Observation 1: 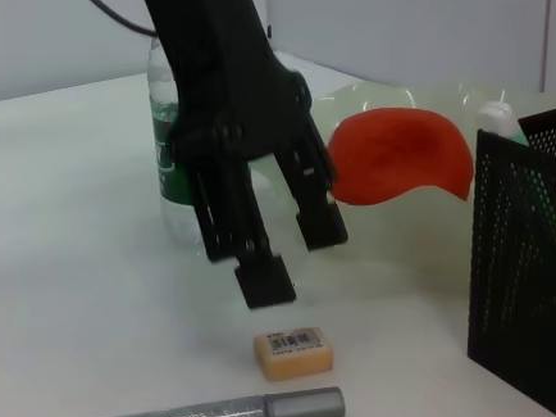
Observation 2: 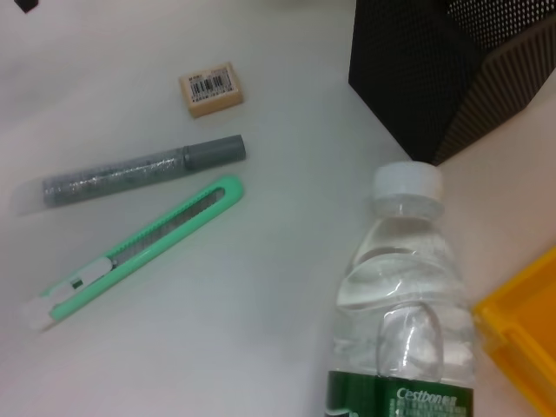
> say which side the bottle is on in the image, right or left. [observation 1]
Left
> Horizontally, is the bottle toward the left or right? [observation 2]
Right
